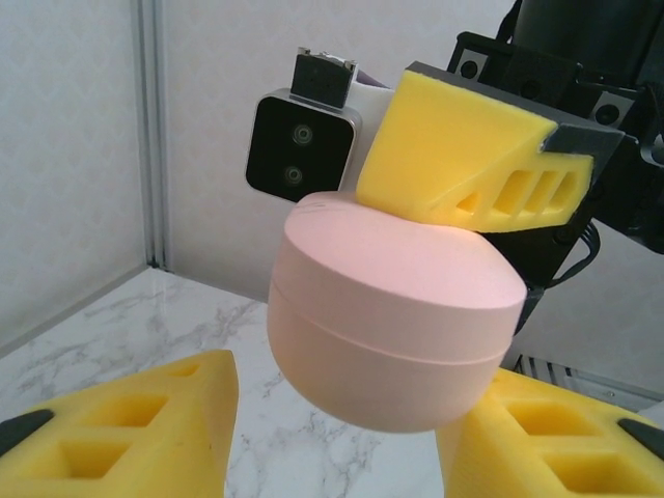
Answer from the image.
Q1. Give me the width of the pink charging case at (392, 311), please. Use inches.
A1. 1.4 in

Q2. Looking at this photo, what's the depth of the pink charging case at (392, 311), in inches?
A2. 2.0 in

